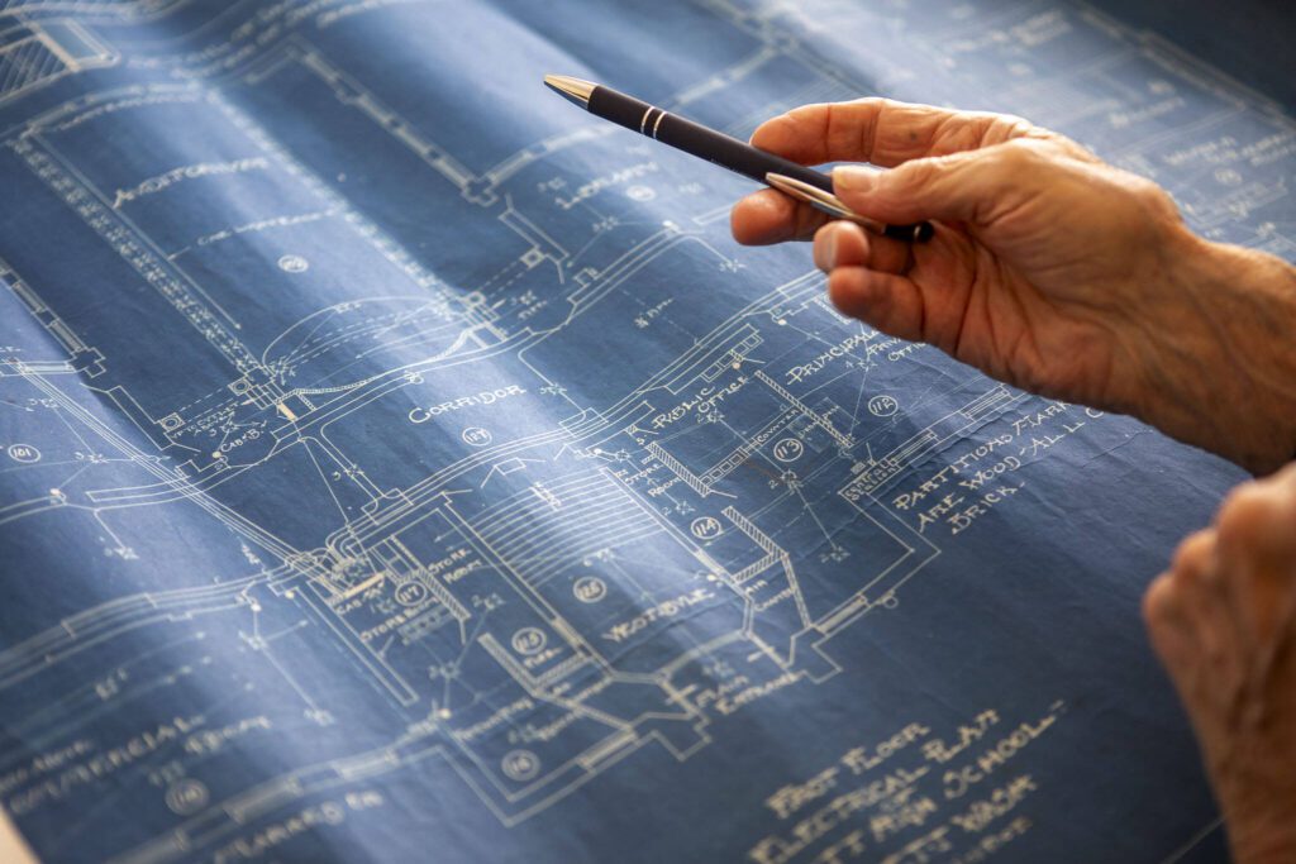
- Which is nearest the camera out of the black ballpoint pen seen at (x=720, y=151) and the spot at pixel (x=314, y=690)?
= spot at pixel (x=314, y=690)
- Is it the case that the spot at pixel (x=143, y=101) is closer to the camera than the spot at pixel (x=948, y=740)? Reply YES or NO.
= NO
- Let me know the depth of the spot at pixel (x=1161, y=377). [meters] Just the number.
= 0.531
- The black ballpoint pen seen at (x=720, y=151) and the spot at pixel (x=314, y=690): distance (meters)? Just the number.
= 0.212
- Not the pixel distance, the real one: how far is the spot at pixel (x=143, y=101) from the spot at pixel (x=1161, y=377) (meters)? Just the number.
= 0.367
